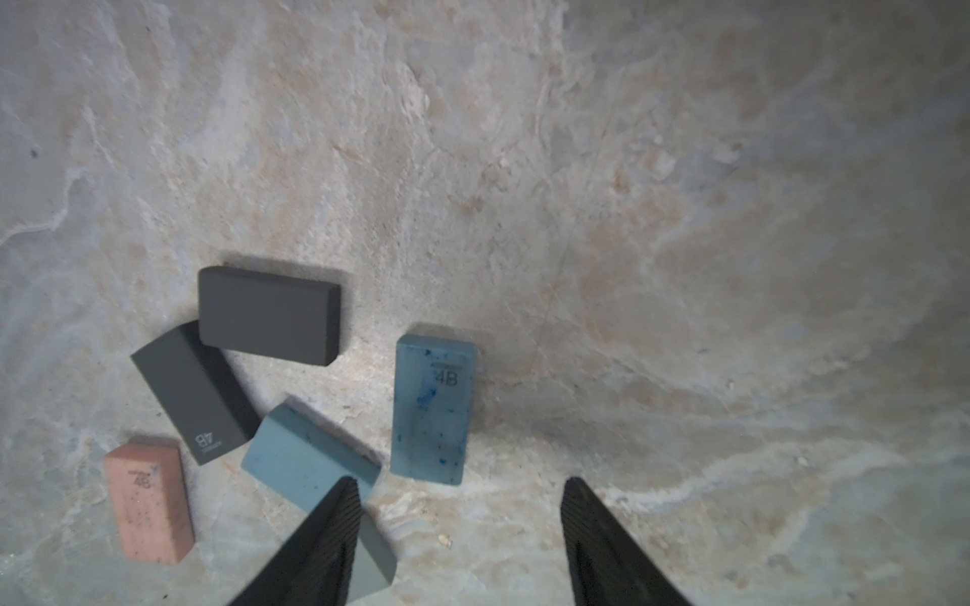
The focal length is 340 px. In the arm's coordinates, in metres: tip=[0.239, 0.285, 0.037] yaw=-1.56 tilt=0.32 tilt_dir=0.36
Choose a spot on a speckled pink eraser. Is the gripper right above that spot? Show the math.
Speckled pink eraser: at (143, 470)
Where the gripper would land: (473, 444)
Offset right in the image ≈ -0.124 m
Offset up in the image ≈ -0.014 m
Image right, in the arm's axes = (cos(yaw), sin(yaw)) = (cos(-1.56), sin(-1.56)) = (0.011, -1.000)
Image up, in the arm's axes = (-sin(yaw), cos(yaw)) = (1.000, 0.011)
Move = offset right * image right + offset up * image up = -0.124 * (0.011, -1.000) + (-0.014) * (1.000, 0.011) = (-0.015, 0.124) m
Target = tip + move = (0.239, 0.285) + (-0.015, 0.124) = (0.224, 0.409) m
Distance to move = sqrt((-0.015)^2 + 0.124^2) = 0.125 m
Lined up (within 0.02 m)? 0.125 >= 0.02, so no
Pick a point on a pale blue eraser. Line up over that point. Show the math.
Pale blue eraser: at (436, 362)
Where the gripper would land: (473, 444)
Offset right in the image ≈ -0.012 m
Offset up in the image ≈ 0.032 m
Image right, in the arm's axes = (cos(yaw), sin(yaw)) = (cos(-1.56), sin(-1.56)) = (0.011, -1.000)
Image up, in the arm's axes = (-sin(yaw), cos(yaw)) = (1.000, 0.011)
Move = offset right * image right + offset up * image up = -0.012 * (0.011, -1.000) + 0.032 * (1.000, 0.011) = (0.032, 0.012) m
Target = tip + move = (0.239, 0.285) + (0.032, 0.012) = (0.271, 0.297) m
Distance to move = sqrt(0.032^2 + 0.012^2) = 0.034 m
Lined up before the move (within 0.02 m)? 0.034 >= 0.02, so no
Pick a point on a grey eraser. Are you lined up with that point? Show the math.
Grey eraser: at (264, 314)
Where the gripper would land: (473, 444)
Offset right in the image ≈ -0.067 m
Offset up in the image ≈ 0.045 m
Image right, in the arm's axes = (cos(yaw), sin(yaw)) = (cos(-1.56), sin(-1.56)) = (0.011, -1.000)
Image up, in the arm's axes = (-sin(yaw), cos(yaw)) = (1.000, 0.011)
Move = offset right * image right + offset up * image up = -0.067 * (0.011, -1.000) + 0.045 * (1.000, 0.011) = (0.044, 0.067) m
Target = tip + move = (0.239, 0.285) + (0.044, 0.067) = (0.283, 0.352) m
Distance to move = sqrt(0.044^2 + 0.067^2) = 0.080 m
Lined up (within 0.02 m)? 0.080 >= 0.02, so no
